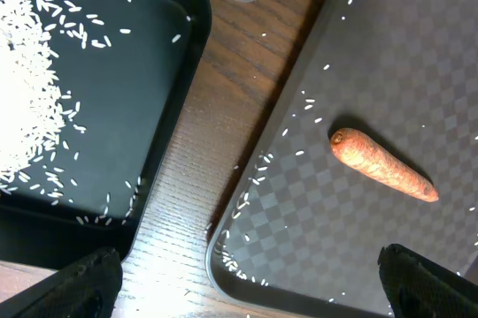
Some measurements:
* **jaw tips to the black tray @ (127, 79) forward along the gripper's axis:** 12.0cm
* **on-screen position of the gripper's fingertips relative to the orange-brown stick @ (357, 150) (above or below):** Below
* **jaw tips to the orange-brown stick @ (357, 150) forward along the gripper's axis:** 12.2cm
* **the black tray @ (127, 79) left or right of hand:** Left
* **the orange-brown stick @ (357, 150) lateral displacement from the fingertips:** 8.1cm right
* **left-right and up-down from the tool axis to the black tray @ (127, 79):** 7.8cm left; 3.7cm up
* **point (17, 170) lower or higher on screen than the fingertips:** Higher
